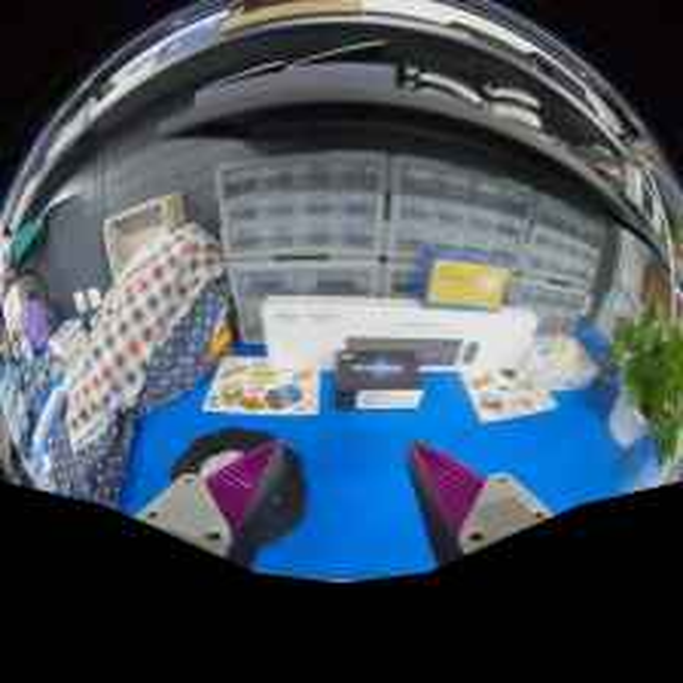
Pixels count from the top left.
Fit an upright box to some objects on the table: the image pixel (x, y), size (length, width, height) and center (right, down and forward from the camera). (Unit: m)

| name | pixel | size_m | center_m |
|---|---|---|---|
| small black box | [364, 379] | [0.141, 0.090, 0.056] | [0.063, 0.071, 0.456] |

